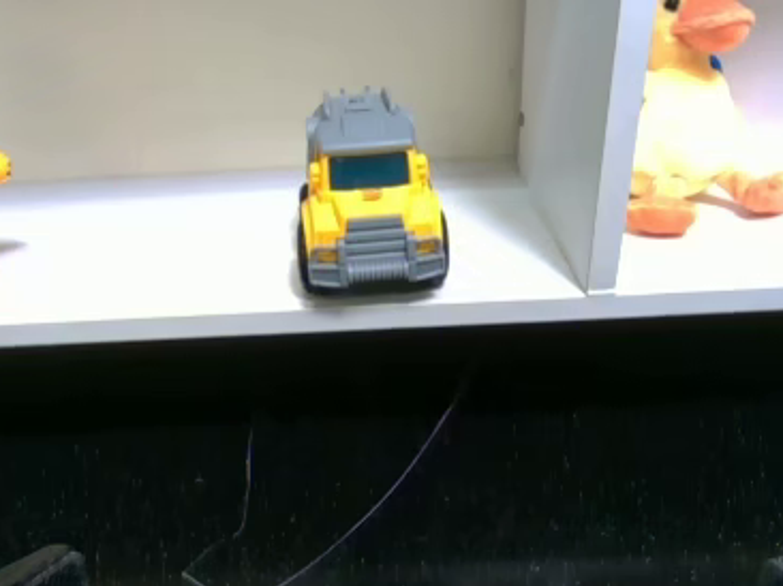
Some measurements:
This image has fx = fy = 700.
1. To crop away whatever lies beyond the yellow toy truck, on the side opposite the yellow plush duck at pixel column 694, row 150, which edge of the image would you trim, right or left? Format: JSON
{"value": "left"}
2. If you traced a finger across the picture starting from its right side, would it hit the yellow toy truck after the yellow plush duck? Format: JSON
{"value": "yes"}
